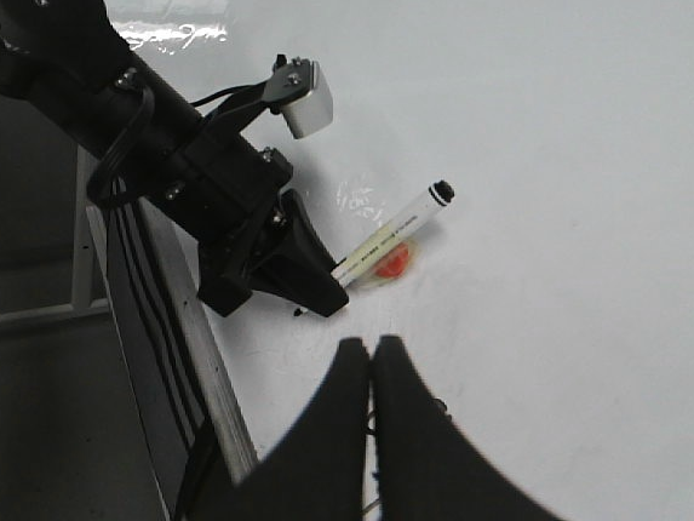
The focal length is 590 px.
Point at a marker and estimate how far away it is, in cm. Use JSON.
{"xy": [388, 244], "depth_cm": 37.9}
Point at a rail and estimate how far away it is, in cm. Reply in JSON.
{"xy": [213, 400], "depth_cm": 39.3}
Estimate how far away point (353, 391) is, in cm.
8.9
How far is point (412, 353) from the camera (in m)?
0.36
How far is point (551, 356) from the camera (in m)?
0.33
